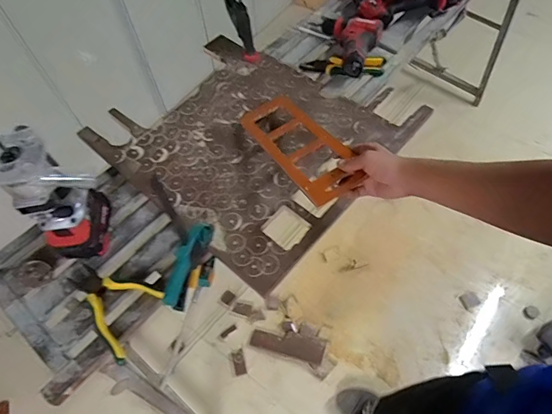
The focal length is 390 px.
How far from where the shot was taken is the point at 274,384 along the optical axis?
1.420 m

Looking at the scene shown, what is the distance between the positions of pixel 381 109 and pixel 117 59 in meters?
1.388

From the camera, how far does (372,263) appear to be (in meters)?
1.633

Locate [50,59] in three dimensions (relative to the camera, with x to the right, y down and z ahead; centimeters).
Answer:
(-86.7, -56.9, 150.7)

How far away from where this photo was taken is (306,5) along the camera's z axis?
2513 mm

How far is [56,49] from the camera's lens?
1.521 meters

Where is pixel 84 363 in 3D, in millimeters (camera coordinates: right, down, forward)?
(-300, 246, 613)

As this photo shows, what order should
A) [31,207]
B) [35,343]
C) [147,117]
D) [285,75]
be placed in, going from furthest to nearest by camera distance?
[147,117]
[285,75]
[35,343]
[31,207]

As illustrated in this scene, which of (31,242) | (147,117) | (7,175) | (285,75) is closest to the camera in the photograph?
(7,175)

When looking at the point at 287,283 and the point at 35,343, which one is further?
the point at 287,283

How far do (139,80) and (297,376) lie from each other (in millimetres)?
1457

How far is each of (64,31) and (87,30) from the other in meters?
0.096

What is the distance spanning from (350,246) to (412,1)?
95.5 centimetres

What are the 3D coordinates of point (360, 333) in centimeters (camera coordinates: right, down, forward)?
(32.3, 48.1, 149.0)

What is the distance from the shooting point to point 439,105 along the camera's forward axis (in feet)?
7.223

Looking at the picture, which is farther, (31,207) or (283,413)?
(283,413)

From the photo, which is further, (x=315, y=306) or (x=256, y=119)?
(x=315, y=306)

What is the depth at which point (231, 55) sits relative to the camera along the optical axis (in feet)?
3.125

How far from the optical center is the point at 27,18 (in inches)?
55.22

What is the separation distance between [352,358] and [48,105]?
152.4 cm

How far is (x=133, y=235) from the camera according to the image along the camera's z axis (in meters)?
0.725

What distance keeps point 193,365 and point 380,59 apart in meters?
1.201

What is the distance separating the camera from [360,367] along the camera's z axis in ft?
4.675
